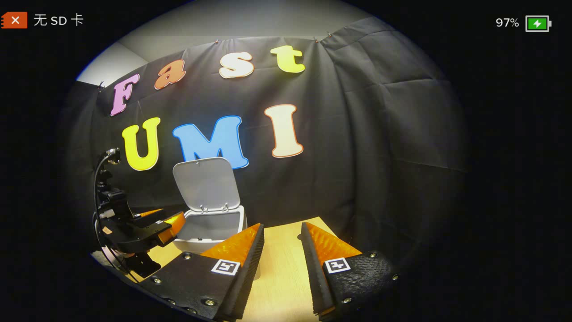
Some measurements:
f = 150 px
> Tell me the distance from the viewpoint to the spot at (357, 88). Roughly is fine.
Roughly 59 cm from the viewpoint.
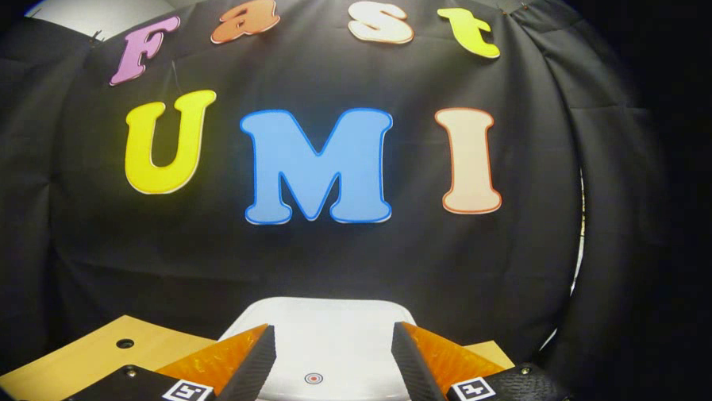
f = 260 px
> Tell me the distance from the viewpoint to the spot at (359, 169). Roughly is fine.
Roughly 54 cm from the viewpoint.
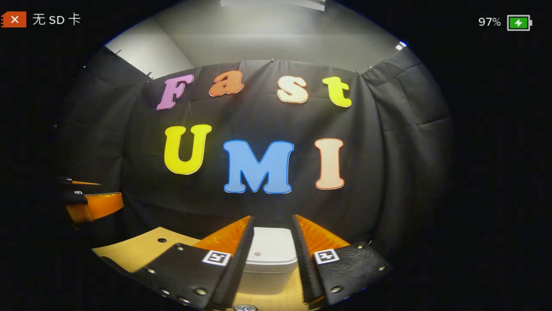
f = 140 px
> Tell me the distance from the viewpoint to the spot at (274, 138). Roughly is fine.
Roughly 66 cm from the viewpoint.
